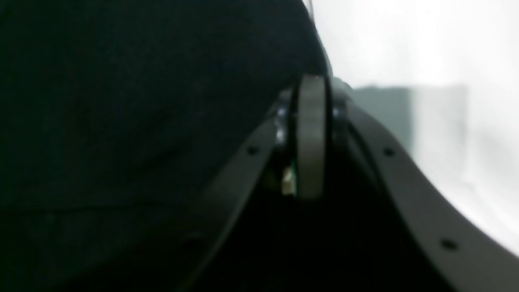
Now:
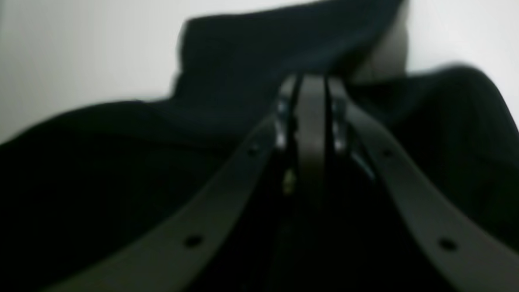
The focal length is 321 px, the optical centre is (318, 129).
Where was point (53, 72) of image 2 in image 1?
out of view
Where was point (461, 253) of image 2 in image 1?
on the gripper
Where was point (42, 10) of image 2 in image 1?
out of view
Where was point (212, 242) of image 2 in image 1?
on the gripper
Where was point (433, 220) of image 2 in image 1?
on the gripper
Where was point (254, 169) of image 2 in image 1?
on the gripper
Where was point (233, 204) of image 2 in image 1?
on the gripper
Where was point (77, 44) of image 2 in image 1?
out of view
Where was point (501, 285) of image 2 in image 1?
on the gripper
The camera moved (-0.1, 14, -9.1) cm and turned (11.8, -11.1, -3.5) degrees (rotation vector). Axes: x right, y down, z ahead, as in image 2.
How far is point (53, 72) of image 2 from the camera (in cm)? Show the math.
Same point in image 1: out of view, so can't triangulate
Depth ≈ 35.5 cm
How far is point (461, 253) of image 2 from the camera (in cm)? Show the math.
Same point in image 1: it moves with the camera, so can't triangulate
Depth ≈ 5.6 cm
